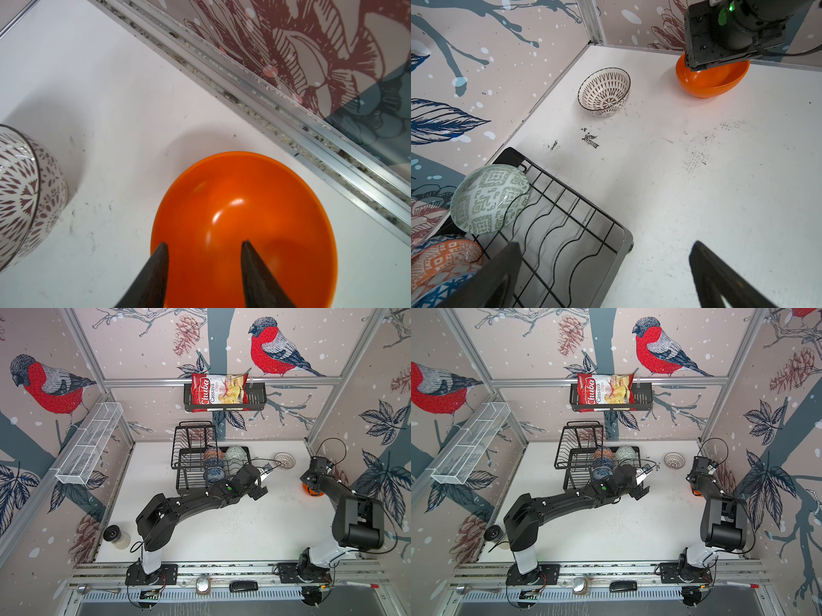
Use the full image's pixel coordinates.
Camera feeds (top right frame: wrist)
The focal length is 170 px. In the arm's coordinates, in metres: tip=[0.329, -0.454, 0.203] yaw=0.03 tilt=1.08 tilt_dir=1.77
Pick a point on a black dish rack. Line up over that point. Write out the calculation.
Black dish rack: pixel (571, 240)
Spot straight below the gripper: (642, 264)
Error right in the picture: about -0.109 m
Error up in the picture: about 0.034 m
Picture right, in the arm's axes = (cos(yaw), sin(yaw)) = (cos(0.03), sin(0.03)) = (1.000, 0.030)
Picture up, in the arm's axes = (-sin(yaw), cos(yaw)) = (-0.030, 1.000)
Move = error right * picture right + error up * picture up = -0.109 * (1.000, 0.030) + 0.034 * (-0.030, 1.000) = (-0.110, 0.031) m
Target = tip + move = (0.329, -0.454) + (-0.110, 0.031) = (0.219, -0.423) m
Distance to move = sqrt((-0.110)^2 + 0.031^2) = 0.114 m
Lined up before the move (within 0.02 m)? 0.114 >= 0.02, so no
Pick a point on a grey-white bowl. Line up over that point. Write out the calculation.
Grey-white bowl: pixel (489, 198)
Spot straight below the gripper: (642, 264)
Error right in the picture: about -0.272 m
Error up in the picture: about 0.106 m
Picture right, in the arm's axes = (cos(yaw), sin(yaw)) = (cos(0.03), sin(0.03)) = (1.000, 0.030)
Picture up, in the arm's axes = (-sin(yaw), cos(yaw)) = (-0.030, 1.000)
Move = error right * picture right + error up * picture up = -0.272 * (1.000, 0.030) + 0.106 * (-0.030, 1.000) = (-0.275, 0.098) m
Target = tip + move = (0.329, -0.454) + (-0.275, 0.098) = (0.054, -0.356) m
Distance to move = sqrt((-0.275)^2 + 0.098^2) = 0.292 m
Lined up before the move (within 0.02 m)? 0.292 >= 0.02, so no
